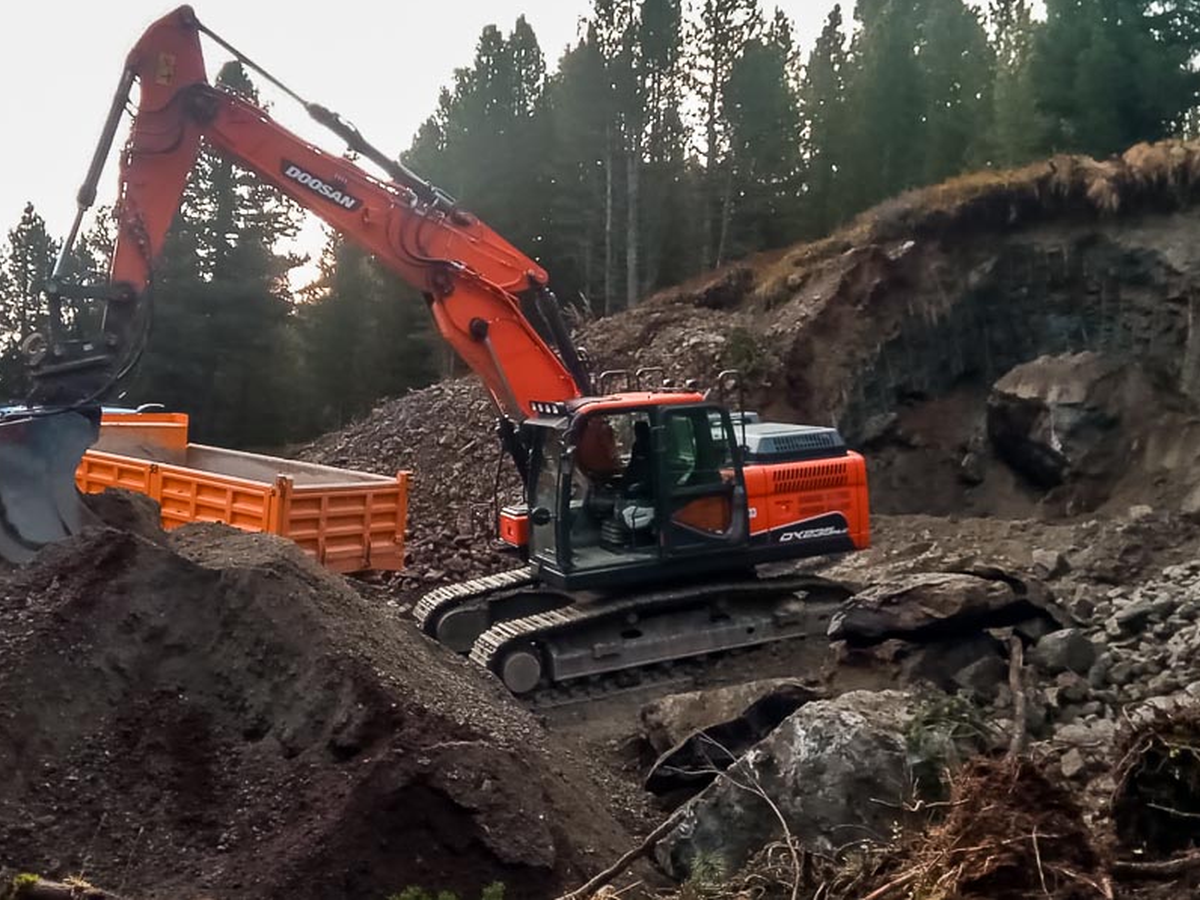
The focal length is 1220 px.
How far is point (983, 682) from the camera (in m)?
7.398
